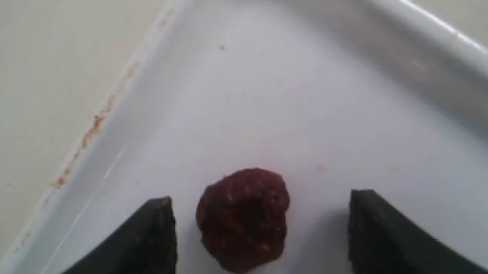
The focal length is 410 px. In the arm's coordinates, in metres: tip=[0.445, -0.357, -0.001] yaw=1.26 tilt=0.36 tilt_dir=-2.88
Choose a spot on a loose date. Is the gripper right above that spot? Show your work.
Loose date: pixel (242, 220)
Where the gripper would land: (260, 225)
Error right in the picture ~ -0.004 m
Error up in the picture ~ 0.003 m
Picture right, in the arm's axes = (cos(yaw), sin(yaw)) = (cos(1.26), sin(1.26)) = (0.306, 0.952)
Picture up, in the arm's axes = (-sin(yaw), cos(yaw)) = (-0.952, 0.306)
Move = error right * picture right + error up * picture up = -0.004 * (0.306, 0.952) + 0.003 * (-0.952, 0.306) = (-0.004, -0.003) m
Target = tip + move = (0.445, -0.357) + (-0.004, -0.003) = (0.441, -0.360) m
Distance to move = sqrt((-0.004)**2 + (-0.003)**2) = 0.005 m
Lined up (within 0.02 m)? 0.005 < 0.02, so yes
